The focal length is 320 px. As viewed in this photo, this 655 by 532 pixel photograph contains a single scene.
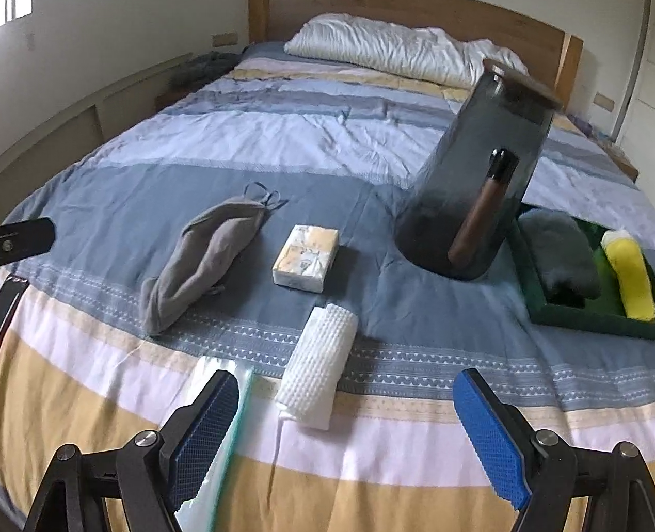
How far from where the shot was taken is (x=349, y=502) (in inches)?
7.37

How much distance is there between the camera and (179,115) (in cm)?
80.9

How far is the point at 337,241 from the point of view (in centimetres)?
35.8

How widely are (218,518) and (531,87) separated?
43.0cm

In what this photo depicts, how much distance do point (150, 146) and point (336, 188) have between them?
48.3 cm

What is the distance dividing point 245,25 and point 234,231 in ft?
5.981

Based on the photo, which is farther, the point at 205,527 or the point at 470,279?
the point at 470,279

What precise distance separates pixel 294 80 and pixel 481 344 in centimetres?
114.9

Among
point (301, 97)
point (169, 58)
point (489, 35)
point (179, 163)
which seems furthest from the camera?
point (169, 58)

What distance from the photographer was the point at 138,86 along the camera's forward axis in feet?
4.267

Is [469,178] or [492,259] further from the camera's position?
[492,259]

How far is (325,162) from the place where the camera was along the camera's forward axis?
1.773 ft

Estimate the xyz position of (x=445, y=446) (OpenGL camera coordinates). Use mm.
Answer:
(93, -143, -215)

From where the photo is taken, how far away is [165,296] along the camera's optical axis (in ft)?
0.925

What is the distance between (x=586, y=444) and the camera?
0.641 ft

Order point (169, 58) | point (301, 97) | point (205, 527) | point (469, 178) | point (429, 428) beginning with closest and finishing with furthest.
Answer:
point (205, 527) → point (429, 428) → point (469, 178) → point (301, 97) → point (169, 58)

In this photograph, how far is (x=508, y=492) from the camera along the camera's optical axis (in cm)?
5.6

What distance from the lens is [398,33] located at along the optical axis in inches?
42.69

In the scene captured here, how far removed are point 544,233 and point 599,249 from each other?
19.2cm

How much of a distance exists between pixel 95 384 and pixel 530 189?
73.2 centimetres

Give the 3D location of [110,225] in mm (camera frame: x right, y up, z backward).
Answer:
(-337, 69, -416)

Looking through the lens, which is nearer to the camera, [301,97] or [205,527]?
[205,527]

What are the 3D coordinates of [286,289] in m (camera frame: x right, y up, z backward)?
(-0.042, -0.024, -0.334)
